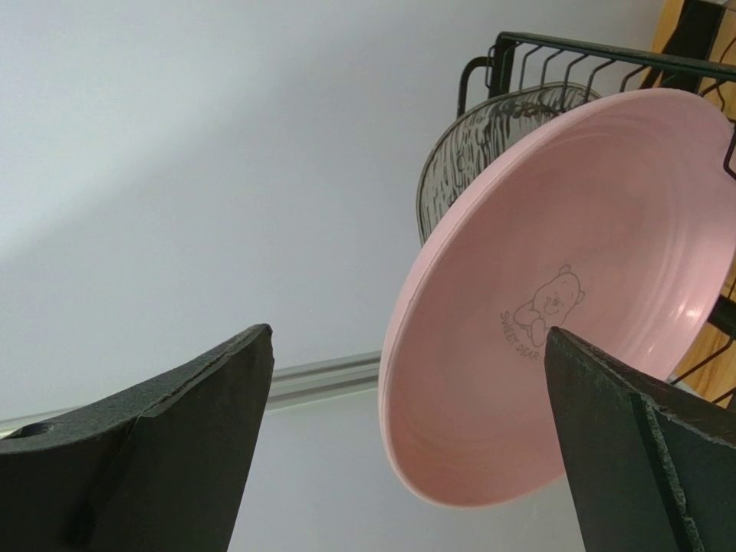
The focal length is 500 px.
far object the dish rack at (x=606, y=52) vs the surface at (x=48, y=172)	surface at (x=48, y=172)
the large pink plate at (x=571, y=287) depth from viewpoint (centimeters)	23.3
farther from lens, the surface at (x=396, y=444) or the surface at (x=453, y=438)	surface at (x=453, y=438)
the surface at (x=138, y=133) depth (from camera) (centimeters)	40.7
